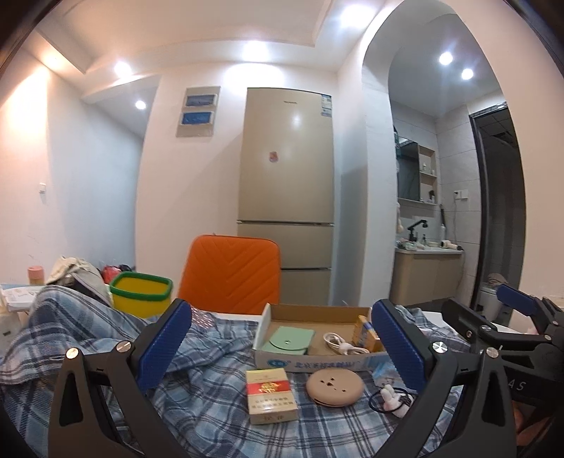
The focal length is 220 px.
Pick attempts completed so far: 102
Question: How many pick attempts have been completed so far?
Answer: So far, 102 pick attempts have been completed.

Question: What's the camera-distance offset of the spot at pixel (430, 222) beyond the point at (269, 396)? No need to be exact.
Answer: 1.6 meters

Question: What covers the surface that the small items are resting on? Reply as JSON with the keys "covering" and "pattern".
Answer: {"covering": "cloth", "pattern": "plaid"}

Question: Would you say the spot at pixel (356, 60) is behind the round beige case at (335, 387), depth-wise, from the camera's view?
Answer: Yes

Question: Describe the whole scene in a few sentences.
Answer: A gripper reaches over a table covered with a plaid cloth, where a shallow open box, a small carton, a round flat item and some cables are set out. An orange chair stands behind the table, with a tall refrigerator against the white wall beyond it. To the right, an archway opens onto a washroom area with a sink.

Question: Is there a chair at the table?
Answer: Yes, there is.

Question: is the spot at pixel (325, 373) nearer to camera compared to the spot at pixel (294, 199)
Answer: Yes

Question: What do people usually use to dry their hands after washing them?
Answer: A towel.

